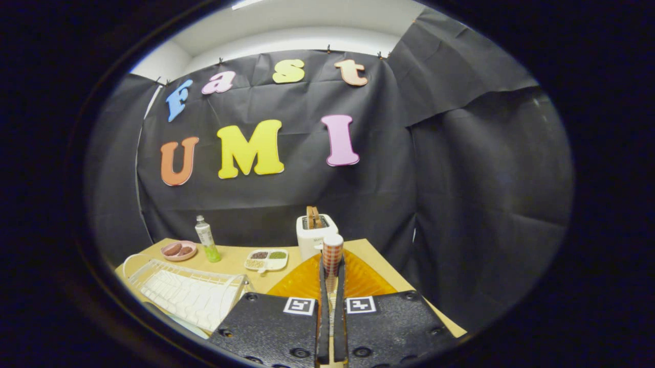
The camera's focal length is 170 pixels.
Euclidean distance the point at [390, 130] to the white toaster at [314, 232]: 74.6 cm
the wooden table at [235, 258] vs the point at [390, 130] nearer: the wooden table at [235, 258]
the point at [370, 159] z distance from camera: 83.7 cm
